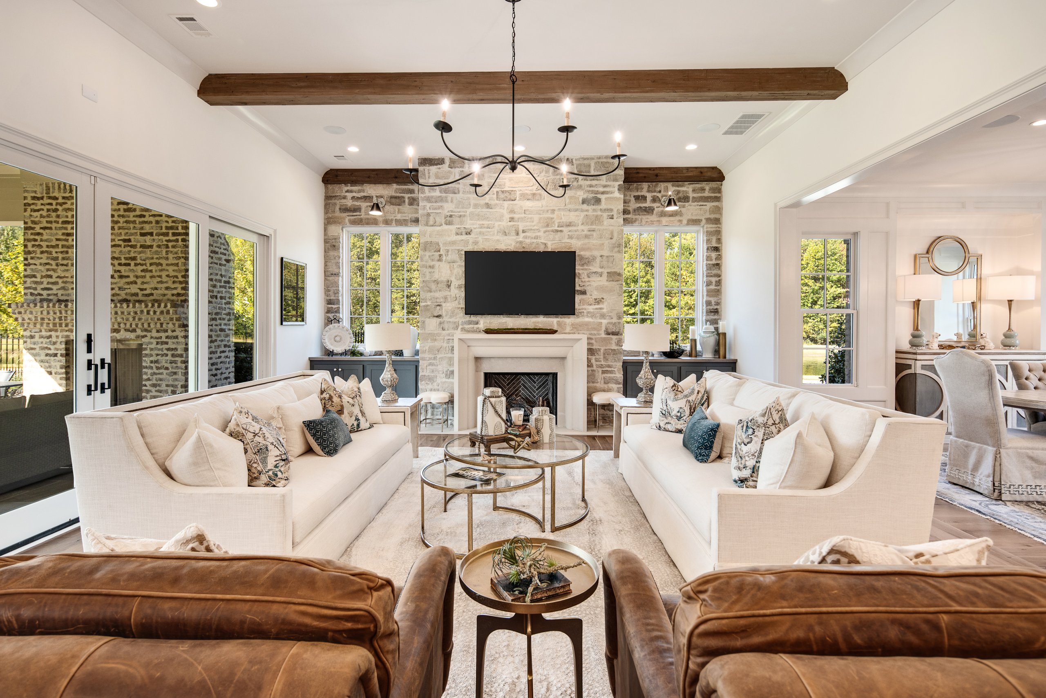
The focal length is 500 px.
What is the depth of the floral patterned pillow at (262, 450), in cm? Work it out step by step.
Opposite edges: (239, 404), (274, 486)
Physical size ≈ 40.5 cm
Size in the image = √((274 - 239)² + (486 - 404)²) = 89 px
Depth = focal length × physical size / size in the image = 500 × 40.5 / 89 = 227.5 cm
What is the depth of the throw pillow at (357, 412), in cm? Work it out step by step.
Opposite edges: (345, 393), (357, 431)
Physical size ≈ 27.4 cm
Size in the image = √((357 - 345)² + (431 - 393)²) = 40 px
Depth = focal length × physical size / size in the image = 500 × 27.4 / 40 = 342.5 cm
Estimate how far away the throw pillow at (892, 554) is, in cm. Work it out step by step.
Opposite edges: (809, 549), (988, 552)
Physical size ≈ 32.2 cm
Size in the image = √((988 - 809)² + (552 - 549)²) = 179 px
Depth = focal length × physical size / size in the image = 500 × 32.2 / 179 = 89.9 cm
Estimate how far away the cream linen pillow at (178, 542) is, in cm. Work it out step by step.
Opposite edges: (85, 548), (225, 549)
Physical size ≈ 26.2 cm
Size in the image = √((225 - 85)² + (549 - 548)²) = 140 px
Depth = focal length × physical size / size in the image = 500 × 26.2 / 140 = 93.6 cm
